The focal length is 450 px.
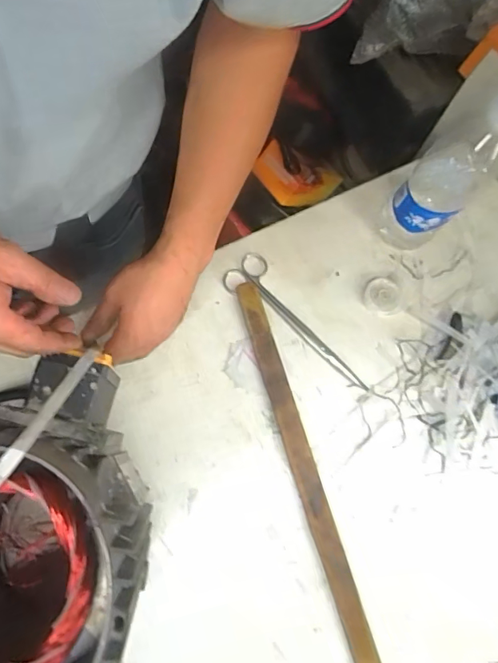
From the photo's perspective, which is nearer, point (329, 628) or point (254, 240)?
point (329, 628)

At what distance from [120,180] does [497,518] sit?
1.621 ft

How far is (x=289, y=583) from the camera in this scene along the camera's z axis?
0.481m

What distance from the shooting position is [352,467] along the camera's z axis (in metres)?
0.517

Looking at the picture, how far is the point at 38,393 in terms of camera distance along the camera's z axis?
341 millimetres

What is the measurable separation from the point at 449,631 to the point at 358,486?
13.8 cm

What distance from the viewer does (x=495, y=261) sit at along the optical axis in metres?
0.591

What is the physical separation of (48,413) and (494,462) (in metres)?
0.449

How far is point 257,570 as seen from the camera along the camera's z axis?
1.580 feet

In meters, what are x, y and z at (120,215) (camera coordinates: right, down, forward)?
(-0.162, -0.149, 0.528)

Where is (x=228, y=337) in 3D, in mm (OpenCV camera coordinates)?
(-30, 0, 520)

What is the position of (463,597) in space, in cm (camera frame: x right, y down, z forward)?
(18.9, 24.0, 50.5)

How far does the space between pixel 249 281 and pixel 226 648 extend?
14.16 inches

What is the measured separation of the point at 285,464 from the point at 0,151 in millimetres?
397

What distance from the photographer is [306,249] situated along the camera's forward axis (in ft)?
1.833

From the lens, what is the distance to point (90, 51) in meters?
0.244

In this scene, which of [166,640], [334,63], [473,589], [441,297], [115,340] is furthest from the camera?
[334,63]

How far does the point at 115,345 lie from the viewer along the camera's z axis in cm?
40.8

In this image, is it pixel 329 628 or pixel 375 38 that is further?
pixel 375 38

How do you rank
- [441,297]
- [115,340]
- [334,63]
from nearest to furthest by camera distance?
1. [115,340]
2. [441,297]
3. [334,63]

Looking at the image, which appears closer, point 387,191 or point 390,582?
point 390,582

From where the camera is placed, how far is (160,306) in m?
0.402

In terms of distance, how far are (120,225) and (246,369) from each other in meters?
0.230
